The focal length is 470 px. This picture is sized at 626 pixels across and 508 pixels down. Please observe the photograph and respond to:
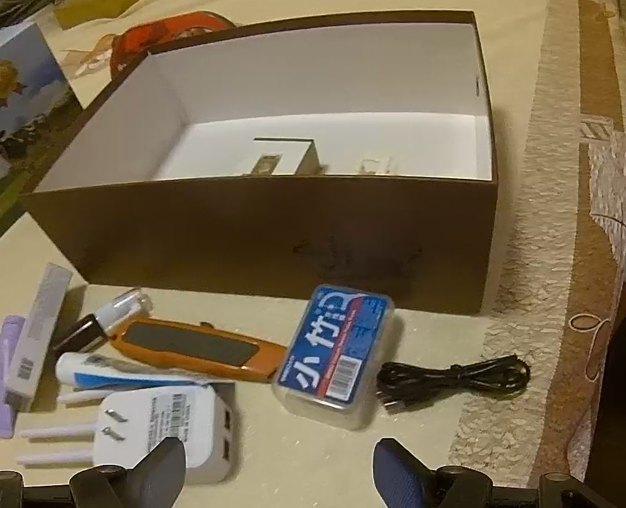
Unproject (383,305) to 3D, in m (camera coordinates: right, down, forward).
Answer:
(0.045, 0.032, 0.301)

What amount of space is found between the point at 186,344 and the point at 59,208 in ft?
0.478

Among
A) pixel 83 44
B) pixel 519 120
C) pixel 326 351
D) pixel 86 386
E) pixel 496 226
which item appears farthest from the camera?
pixel 83 44

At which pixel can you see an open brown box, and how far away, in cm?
(280, 238), 30.1 cm

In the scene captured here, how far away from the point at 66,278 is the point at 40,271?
0.090 metres

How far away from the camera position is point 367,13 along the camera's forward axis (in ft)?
1.335

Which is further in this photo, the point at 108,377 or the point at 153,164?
the point at 153,164

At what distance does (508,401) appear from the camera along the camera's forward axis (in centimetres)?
26.9

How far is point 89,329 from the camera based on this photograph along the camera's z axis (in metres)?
0.355

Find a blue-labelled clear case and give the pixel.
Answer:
(334, 356)

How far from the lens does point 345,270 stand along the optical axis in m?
0.311

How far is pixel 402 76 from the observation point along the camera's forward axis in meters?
0.449

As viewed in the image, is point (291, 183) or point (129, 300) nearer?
point (291, 183)

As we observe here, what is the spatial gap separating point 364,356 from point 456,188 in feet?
0.373

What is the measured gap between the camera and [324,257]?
306 millimetres

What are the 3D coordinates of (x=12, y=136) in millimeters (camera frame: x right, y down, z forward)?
(-358, -159, 486)

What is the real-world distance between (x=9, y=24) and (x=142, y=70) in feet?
3.791

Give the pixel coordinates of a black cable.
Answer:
[455,378]

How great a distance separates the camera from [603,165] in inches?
15.14

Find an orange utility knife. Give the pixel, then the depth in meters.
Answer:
(198, 349), 0.322 meters

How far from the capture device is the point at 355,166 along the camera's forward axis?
441mm
